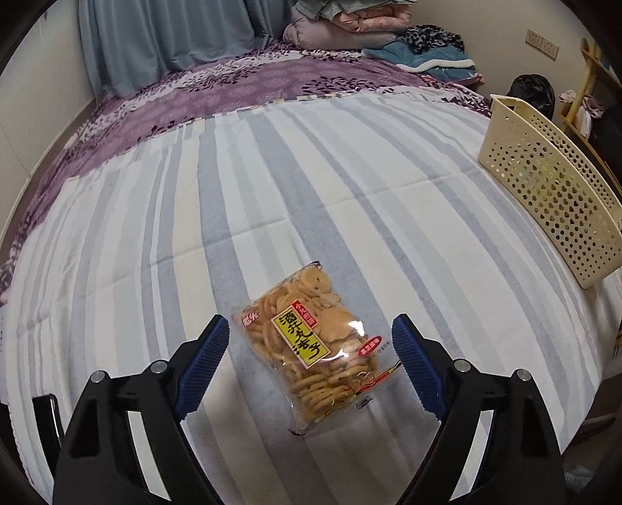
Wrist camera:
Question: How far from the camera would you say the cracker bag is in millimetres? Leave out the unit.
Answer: 117

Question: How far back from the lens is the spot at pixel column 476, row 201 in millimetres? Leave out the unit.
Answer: 219

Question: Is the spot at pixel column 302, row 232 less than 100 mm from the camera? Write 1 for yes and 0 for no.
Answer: 0

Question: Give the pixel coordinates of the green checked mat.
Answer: Not visible.

